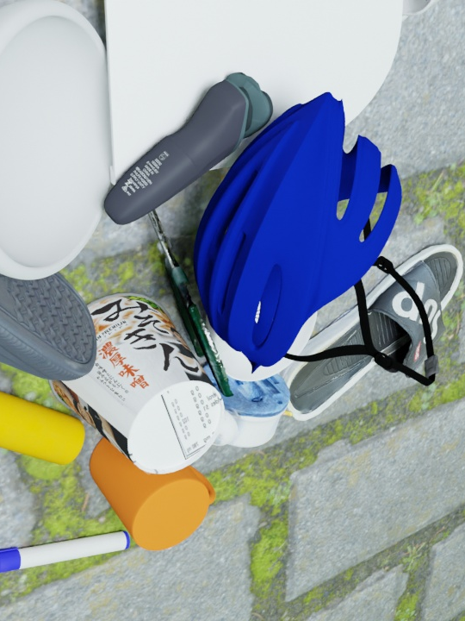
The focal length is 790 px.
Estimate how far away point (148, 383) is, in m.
0.602
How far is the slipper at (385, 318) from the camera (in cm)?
86.3
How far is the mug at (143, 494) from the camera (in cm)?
74.6
